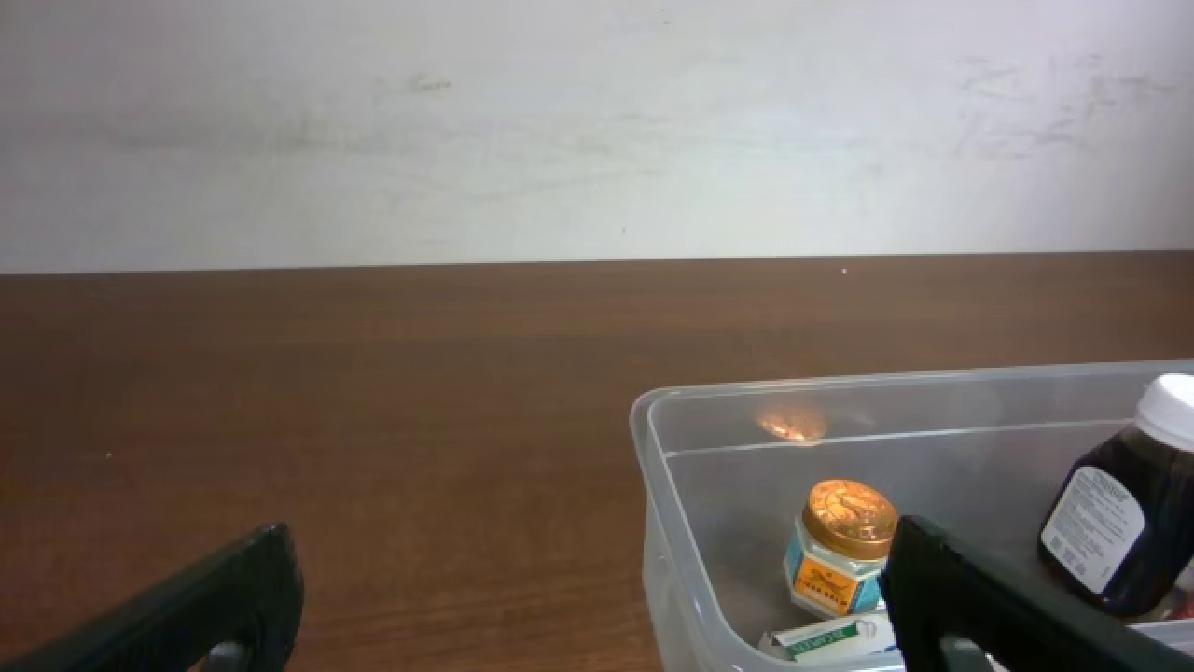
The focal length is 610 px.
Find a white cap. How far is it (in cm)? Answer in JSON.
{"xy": [1153, 417], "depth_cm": 25.1}
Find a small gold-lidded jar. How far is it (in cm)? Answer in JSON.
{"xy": [844, 532], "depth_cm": 25.5}
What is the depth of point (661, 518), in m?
0.199
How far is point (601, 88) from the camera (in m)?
0.555
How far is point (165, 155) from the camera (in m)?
0.524
